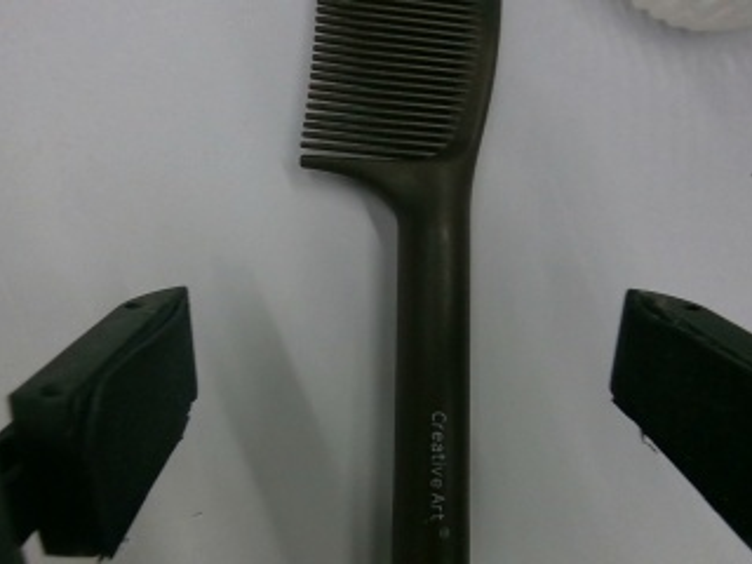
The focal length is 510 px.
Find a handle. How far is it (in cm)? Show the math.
Position in the image: (433, 278)
Opposite edges: (398, 378), (466, 378)
Span in the image = 466 - 398 = 68 px
Real span ≈ 1.7 cm
Distance from the camera = focal length * real span / span in the image = 510 * 1.7 / 68 = 12.8 cm
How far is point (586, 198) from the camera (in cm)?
15.2
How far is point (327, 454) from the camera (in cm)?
13.2
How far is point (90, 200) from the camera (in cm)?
12.3
